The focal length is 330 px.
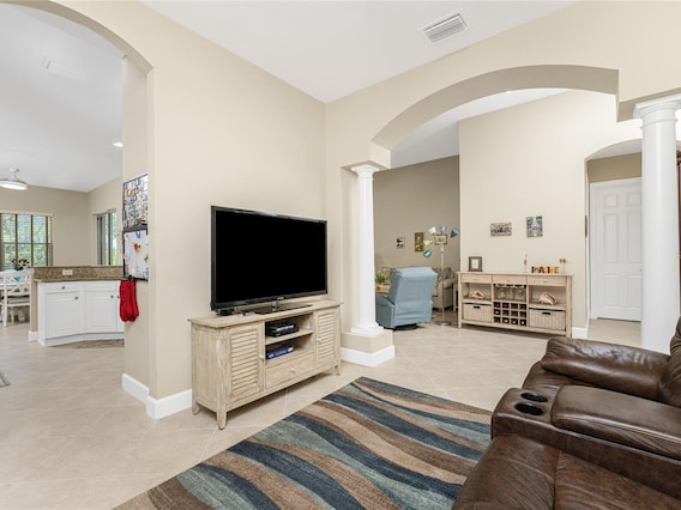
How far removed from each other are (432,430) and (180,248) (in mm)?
2212

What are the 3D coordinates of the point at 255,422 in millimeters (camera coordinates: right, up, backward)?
(-596, -1178, -2333)

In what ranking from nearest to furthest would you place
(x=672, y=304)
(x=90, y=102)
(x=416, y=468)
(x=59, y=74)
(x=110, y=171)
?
1. (x=416, y=468)
2. (x=672, y=304)
3. (x=59, y=74)
4. (x=90, y=102)
5. (x=110, y=171)

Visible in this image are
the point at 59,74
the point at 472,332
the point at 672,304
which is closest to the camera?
the point at 672,304

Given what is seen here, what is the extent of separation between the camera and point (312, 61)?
309 centimetres

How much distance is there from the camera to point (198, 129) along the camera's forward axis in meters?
2.66

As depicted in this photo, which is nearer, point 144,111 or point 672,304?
point 672,304

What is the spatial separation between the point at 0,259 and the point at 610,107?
12421 mm

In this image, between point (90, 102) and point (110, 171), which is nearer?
point (90, 102)

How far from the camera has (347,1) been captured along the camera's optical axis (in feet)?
7.83

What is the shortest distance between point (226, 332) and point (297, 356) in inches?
30.5

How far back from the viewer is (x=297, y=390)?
2.88 metres

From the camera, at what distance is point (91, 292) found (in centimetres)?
473

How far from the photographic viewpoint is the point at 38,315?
14.6 ft

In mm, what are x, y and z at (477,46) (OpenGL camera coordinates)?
(1154, 1760, -2816)

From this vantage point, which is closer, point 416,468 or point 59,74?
point 416,468

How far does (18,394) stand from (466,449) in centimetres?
357

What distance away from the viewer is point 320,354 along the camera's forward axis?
120 inches

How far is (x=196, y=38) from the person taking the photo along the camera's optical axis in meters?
2.66

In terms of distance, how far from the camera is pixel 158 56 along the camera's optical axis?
2.43 metres

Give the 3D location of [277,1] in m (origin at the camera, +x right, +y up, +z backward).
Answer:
(-0.45, 1.82, -2.38)

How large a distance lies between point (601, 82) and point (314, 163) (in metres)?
2.58

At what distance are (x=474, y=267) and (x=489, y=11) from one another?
12.1 feet
